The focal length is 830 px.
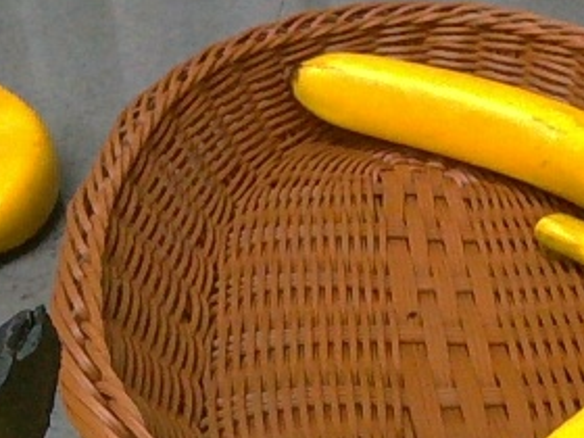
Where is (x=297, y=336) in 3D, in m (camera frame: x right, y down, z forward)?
(0.002, 0.042, 0.306)

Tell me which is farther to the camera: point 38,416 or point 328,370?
point 328,370

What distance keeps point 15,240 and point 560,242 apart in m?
0.225

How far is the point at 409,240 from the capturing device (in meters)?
0.351

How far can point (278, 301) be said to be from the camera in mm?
321

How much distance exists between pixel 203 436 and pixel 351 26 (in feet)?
0.737

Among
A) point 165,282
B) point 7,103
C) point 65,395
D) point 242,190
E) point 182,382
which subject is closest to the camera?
point 65,395

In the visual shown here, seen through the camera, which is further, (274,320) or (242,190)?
(242,190)

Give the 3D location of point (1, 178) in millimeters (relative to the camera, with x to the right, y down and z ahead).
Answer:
(-125, -18, 359)

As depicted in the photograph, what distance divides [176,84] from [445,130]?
0.123 m

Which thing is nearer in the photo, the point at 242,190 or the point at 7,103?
the point at 242,190

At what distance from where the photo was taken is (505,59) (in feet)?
1.336

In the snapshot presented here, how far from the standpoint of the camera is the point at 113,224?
0.284 metres

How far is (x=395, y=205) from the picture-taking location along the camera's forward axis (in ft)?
1.215

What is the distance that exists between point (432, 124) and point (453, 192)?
0.107 feet

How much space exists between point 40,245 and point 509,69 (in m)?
0.238

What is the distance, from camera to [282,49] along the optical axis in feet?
1.305

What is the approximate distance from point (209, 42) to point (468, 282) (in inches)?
11.46

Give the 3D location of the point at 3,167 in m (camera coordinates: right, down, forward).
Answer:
(-0.126, -0.023, 0.365)

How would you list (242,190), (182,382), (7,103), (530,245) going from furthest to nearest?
(7,103) → (242,190) → (530,245) → (182,382)

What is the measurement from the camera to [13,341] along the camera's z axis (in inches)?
3.57

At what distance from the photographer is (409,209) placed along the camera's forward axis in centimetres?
36.9

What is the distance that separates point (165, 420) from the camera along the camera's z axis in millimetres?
256
